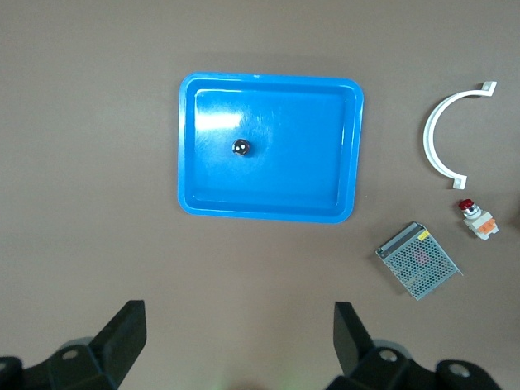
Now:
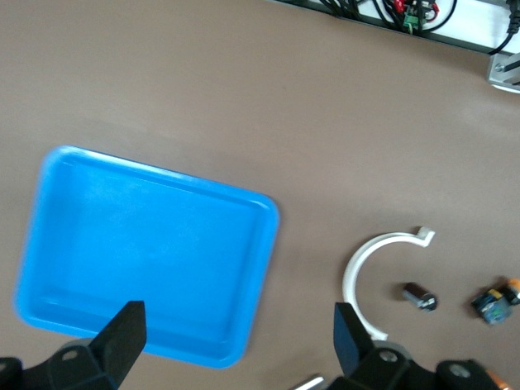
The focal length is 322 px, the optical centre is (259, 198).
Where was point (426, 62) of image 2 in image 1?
out of view
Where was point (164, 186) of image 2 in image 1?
[269, 91]
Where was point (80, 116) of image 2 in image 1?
[195, 50]
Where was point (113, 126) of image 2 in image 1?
[221, 52]
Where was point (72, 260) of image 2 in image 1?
[210, 164]
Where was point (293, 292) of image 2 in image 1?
[383, 157]
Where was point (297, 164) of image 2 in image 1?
[370, 51]
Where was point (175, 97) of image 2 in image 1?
[264, 18]
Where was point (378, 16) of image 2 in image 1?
out of view
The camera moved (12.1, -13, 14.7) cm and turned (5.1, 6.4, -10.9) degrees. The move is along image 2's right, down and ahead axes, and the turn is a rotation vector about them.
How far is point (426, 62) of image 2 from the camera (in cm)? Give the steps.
Same point in image 1: out of view, so can't triangulate
Estimated depth ≈ 47.7 cm
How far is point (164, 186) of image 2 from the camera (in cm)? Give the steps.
Same point in image 1: (269, 91)
Lens distortion: small
Corrected for the turn = (269, 91) rotated by (-5.1, -6.4, 10.9) degrees = (250, 122)
Disparity in x = 250 - 164 = 86 px
Pixels from centre = 250 - 259 = -9 px
Depth = (focal length × move right - pixels from centre × move ahead) / disparity = (322 × 12.1 - (-9) × 14.7) / 86 = (3896.2 - (-132.3)) / 86 = 4028.5 / 86 = 46.8 cm
